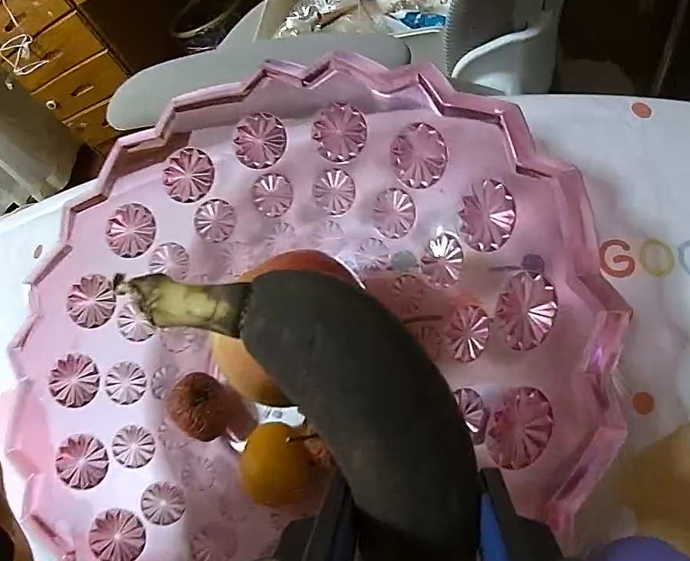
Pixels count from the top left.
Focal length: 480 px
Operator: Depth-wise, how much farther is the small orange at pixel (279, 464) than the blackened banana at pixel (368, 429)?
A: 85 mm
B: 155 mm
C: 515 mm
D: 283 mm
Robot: A: 85 mm
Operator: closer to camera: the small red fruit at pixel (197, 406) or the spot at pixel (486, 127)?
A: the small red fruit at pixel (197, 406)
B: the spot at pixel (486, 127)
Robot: B: the spot at pixel (486, 127)
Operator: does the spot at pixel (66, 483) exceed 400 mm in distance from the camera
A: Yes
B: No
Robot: B: No
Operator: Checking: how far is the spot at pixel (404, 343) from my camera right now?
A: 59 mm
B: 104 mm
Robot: B: 104 mm
